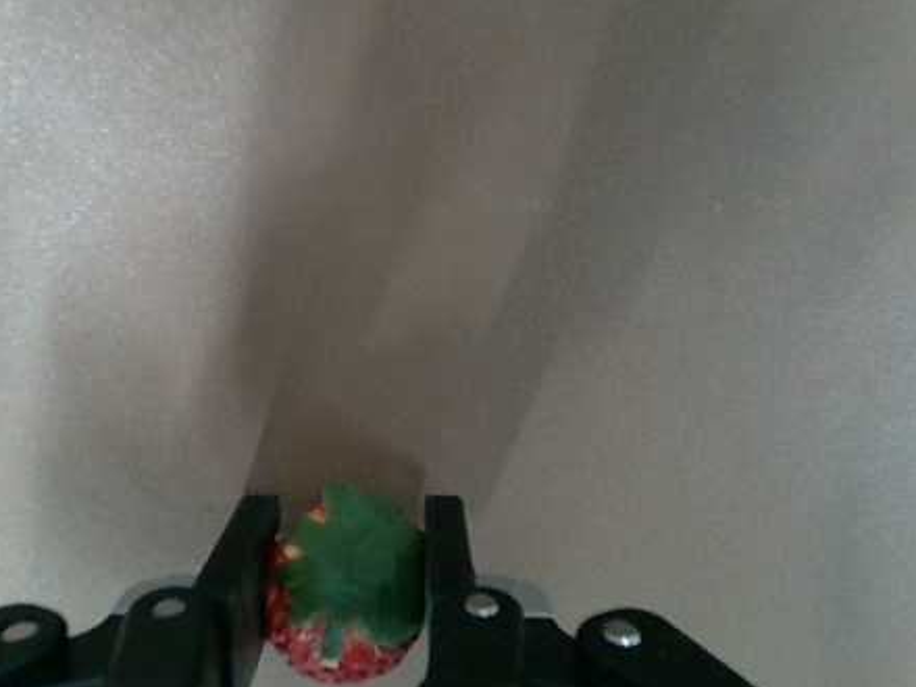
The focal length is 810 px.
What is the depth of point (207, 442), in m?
0.15
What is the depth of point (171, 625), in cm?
11.2
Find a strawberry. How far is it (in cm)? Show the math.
Location: (344, 583)
Edge pixels: (346, 484), (346, 681)
Span in pixels = 681 − 484 = 197 px
Real span ≈ 3.2 cm
Depth = focal length × real span / span in pixels = 810 × 3.2 / 197 = 13.2 cm
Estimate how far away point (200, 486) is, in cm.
15.0
